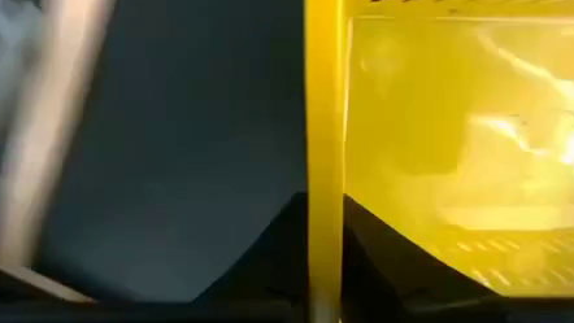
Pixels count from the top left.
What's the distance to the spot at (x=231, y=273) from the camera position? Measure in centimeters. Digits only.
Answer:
6.7
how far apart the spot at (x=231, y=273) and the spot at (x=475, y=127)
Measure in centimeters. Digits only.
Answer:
9.6
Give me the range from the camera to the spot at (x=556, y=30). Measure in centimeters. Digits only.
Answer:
12.1
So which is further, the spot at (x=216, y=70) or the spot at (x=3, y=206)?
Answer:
spot at (x=3, y=206)
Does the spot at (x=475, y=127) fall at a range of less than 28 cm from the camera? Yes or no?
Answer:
yes
